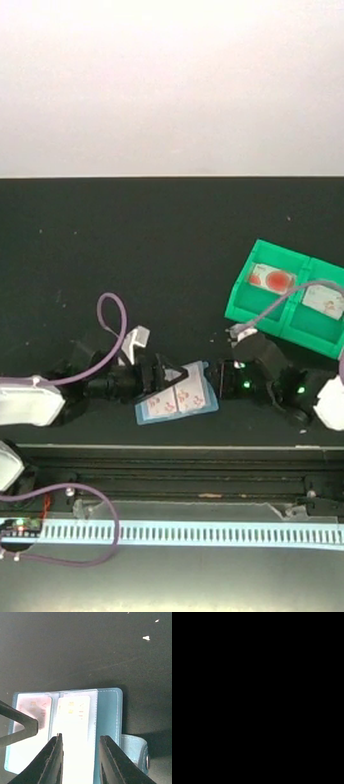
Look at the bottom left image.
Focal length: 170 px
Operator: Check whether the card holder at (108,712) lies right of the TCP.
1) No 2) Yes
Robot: 2)
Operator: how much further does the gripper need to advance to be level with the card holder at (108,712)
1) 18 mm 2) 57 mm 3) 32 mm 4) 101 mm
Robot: 2)
